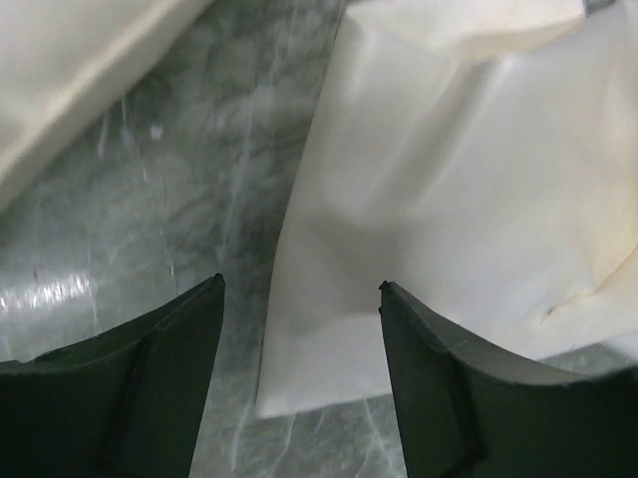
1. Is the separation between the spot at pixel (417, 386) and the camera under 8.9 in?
Yes
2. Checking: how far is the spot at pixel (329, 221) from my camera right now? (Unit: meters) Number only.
0.162
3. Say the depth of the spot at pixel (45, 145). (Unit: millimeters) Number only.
93
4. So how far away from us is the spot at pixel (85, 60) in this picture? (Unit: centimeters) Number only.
8.5
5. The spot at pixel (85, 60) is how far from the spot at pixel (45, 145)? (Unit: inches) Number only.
0.9
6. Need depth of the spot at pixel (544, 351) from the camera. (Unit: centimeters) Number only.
21.9
